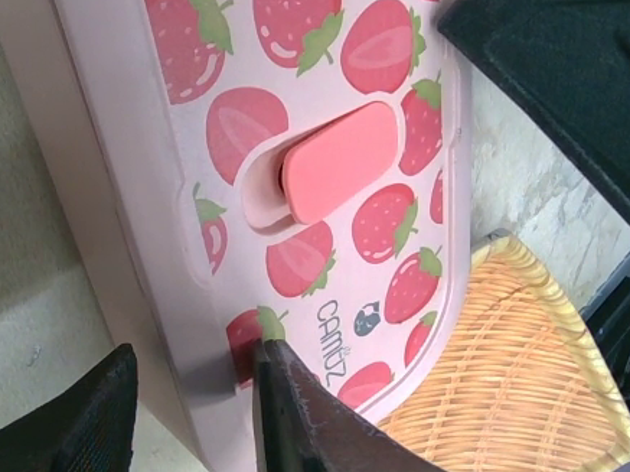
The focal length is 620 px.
- What's the sideways correction so the jaws line up with the strawberry-print lid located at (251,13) (metres)?
- 0.011 metres to the right
- how far do the fingers have to go forward to get to the strawberry-print lid
a) 0.030 metres
b) 0.064 metres
- a) 0.030 metres
- Looking down the gripper's axis, how far ahead of the tips is the wicker tray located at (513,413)?
a) 0.327 metres
b) 0.679 metres
c) 0.157 metres
d) 0.076 metres
- d) 0.076 metres
- Estimate how far the wicker tray sits to the left or right of the gripper tips.
a) 0.160 metres to the right
b) 0.160 metres to the left
- a) 0.160 metres to the right
